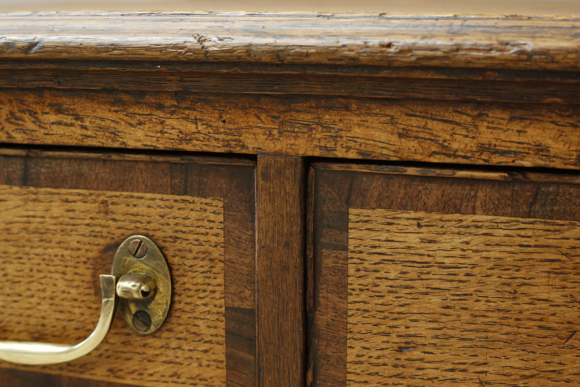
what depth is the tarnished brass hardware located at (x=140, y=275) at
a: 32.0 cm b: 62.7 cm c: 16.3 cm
a
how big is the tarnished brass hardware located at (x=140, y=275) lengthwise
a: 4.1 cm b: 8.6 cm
a
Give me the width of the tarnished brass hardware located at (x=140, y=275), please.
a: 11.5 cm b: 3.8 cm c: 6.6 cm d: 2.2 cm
d
